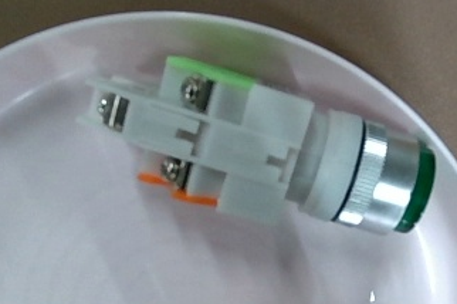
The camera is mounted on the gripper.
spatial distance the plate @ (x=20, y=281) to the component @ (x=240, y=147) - 8.8cm
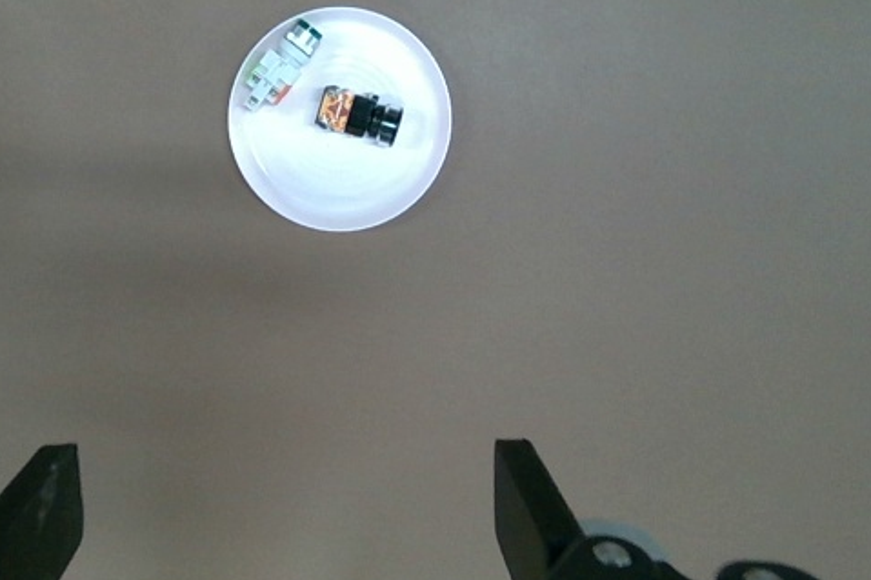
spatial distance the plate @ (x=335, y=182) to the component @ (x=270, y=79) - 10.7cm
